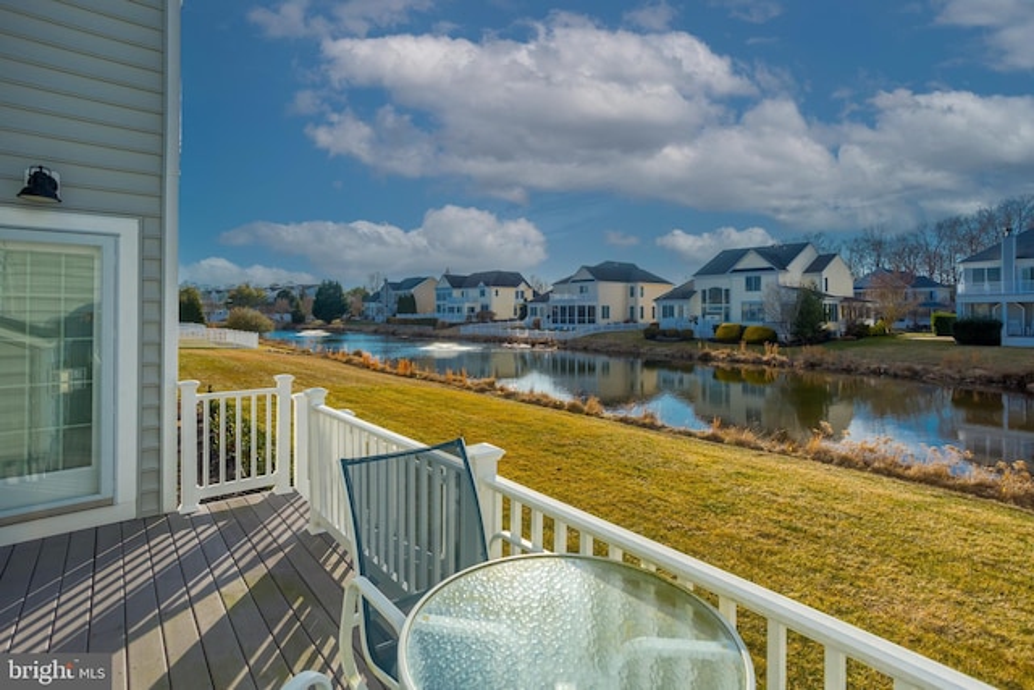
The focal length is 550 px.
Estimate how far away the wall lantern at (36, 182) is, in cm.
343.6
